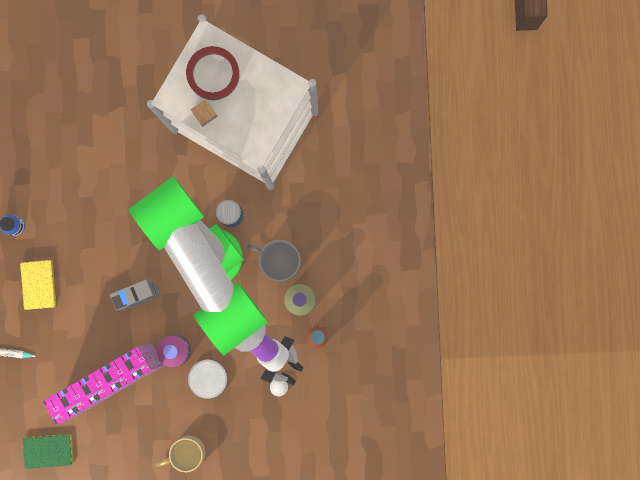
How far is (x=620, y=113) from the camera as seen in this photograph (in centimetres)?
456.3

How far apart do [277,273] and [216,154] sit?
0.29 m

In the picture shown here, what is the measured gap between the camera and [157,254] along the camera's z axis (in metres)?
3.84

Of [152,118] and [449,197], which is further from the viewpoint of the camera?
[449,197]

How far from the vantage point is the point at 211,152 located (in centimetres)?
385.1

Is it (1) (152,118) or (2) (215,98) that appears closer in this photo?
(2) (215,98)

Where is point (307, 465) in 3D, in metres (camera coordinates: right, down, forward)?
(-0.027, 0.495, 3.824)

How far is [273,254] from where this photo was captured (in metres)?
3.84

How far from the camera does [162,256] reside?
12.609 ft

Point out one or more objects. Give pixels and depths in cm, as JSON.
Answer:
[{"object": "can", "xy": [229, 213], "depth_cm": 371.1}, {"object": "mug", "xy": [185, 454], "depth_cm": 382.3}]

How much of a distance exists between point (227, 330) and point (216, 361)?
52.8 centimetres

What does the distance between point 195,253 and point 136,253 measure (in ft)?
1.95

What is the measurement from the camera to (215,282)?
3290 millimetres

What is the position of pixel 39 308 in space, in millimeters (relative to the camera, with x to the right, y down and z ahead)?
(-614, 150, 3813)

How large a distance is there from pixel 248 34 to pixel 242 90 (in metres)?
0.55

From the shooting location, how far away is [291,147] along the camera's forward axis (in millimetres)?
3841

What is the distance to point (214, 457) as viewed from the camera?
3.83 metres
